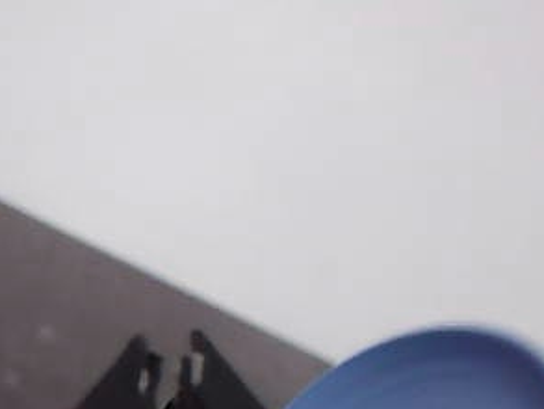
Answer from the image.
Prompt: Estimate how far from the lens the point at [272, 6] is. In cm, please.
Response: 73.1

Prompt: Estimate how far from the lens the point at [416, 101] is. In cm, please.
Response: 77.4

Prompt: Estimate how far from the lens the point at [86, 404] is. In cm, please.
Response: 10.2

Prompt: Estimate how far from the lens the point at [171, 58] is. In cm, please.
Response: 73.5

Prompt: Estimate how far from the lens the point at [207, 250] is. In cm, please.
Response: 79.6

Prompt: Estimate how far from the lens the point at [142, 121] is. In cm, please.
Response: 75.0

